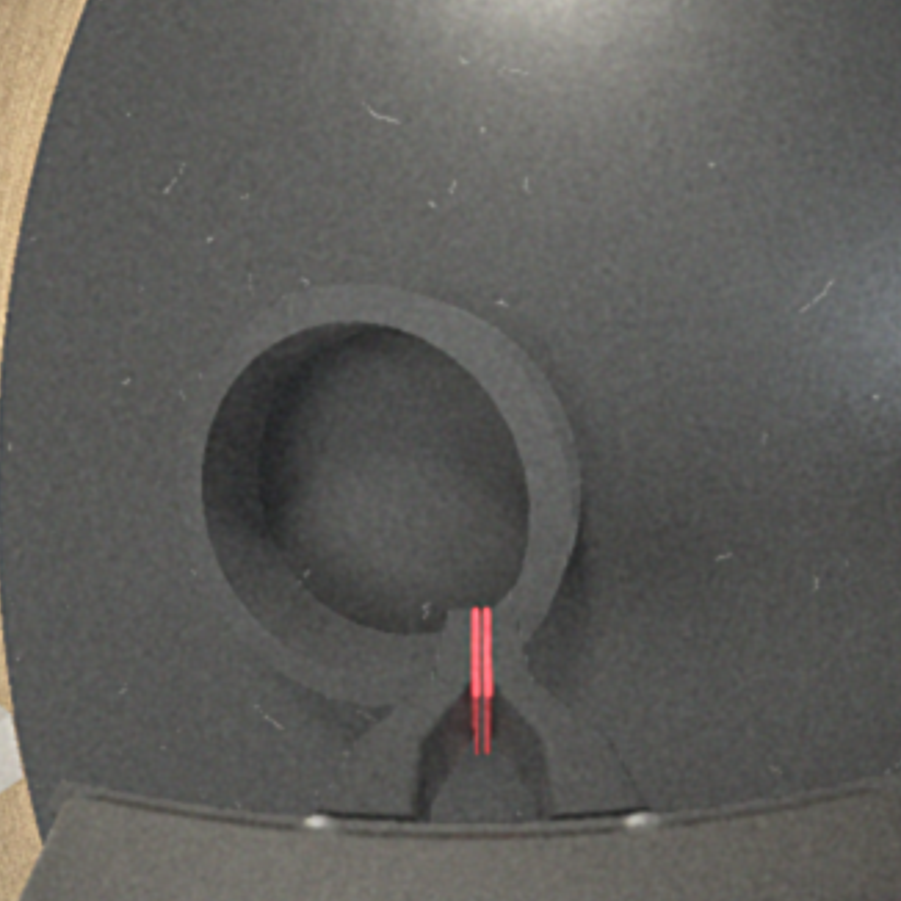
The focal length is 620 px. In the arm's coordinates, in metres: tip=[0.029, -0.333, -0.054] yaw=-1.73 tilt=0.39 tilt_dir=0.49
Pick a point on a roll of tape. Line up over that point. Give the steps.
Roll of tape: pixel (241, 526)
Spot straight below the gripper: (520, 573)
Error right in the image ≈ -0.068 m
Error up in the image ≈ 0.010 m
Image right, in the arm's axes = (cos(yaw), sin(yaw)) = (cos(-1.73), sin(-1.73)) = (-0.159, -0.987)
Image up, in the arm's axes = (-sin(yaw), cos(yaw)) = (0.987, -0.159)
Move = error right × image right + error up × image up = -0.068 × (-0.159, -0.987) + 0.010 × (0.987, -0.159) = (0.021, 0.066) m
Goal = tip + move = (0.029, -0.333) + (0.021, 0.066) = (0.050, -0.267) m
Length of the move = √(0.021² + 0.066²) = 0.069 m
Already lined up (within 0.02 m)? 0.069 ≥ 0.02, so no
